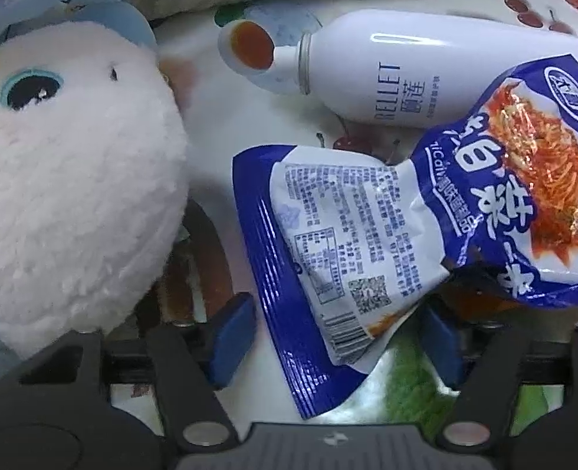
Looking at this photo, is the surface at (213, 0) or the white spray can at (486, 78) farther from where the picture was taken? surface at (213, 0)
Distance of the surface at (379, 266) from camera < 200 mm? yes
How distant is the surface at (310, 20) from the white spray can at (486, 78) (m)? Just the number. 0.139
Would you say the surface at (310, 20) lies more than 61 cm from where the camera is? no
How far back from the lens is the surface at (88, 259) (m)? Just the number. 0.121
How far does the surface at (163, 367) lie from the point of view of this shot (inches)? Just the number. 3.3
